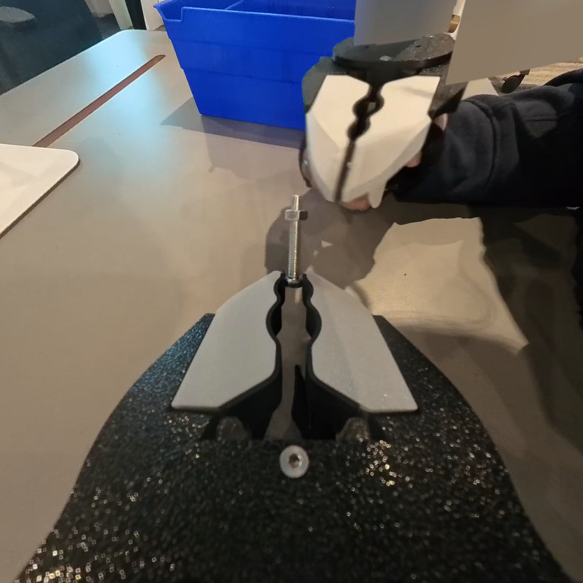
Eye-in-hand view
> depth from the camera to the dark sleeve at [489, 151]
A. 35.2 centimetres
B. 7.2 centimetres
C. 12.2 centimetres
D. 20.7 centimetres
D
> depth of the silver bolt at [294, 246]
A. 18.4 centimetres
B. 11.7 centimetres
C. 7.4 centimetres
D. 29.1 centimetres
B
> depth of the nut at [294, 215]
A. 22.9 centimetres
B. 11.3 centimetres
B
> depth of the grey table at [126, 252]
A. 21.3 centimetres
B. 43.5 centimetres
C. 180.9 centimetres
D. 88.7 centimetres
A
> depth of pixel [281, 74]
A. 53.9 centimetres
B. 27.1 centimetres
B
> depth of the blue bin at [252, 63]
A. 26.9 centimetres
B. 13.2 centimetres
A
